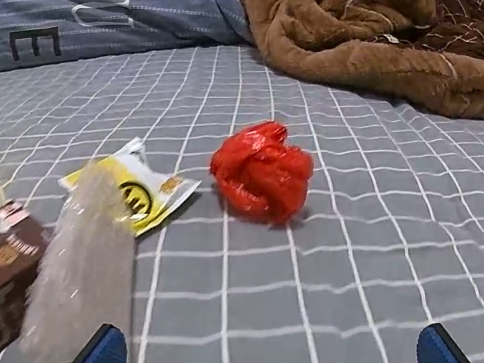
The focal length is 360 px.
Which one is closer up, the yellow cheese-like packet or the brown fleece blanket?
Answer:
The yellow cheese-like packet.
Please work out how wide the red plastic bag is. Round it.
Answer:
3 inches.
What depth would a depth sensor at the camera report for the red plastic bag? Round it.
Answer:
11 inches.
